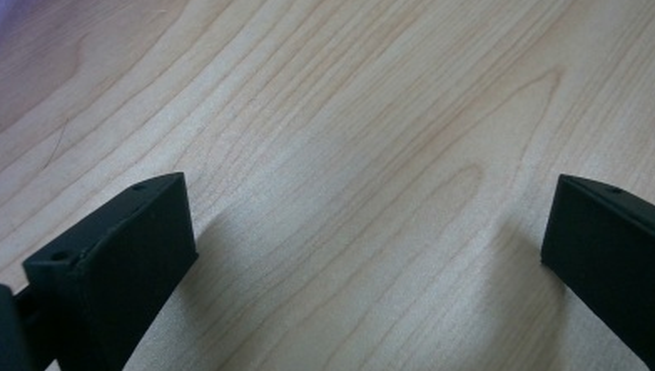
- quick q: point x=345, y=340 farther from cam than point x=385, y=151? Reply YES or NO.
= NO
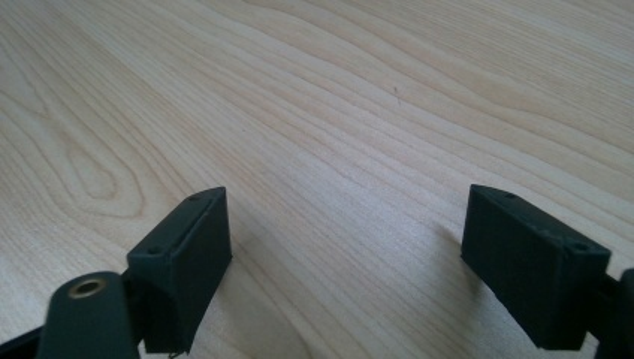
- quick q: point x=141, y=195 farther from cam than point x=334, y=89? Reply YES or NO.
= NO
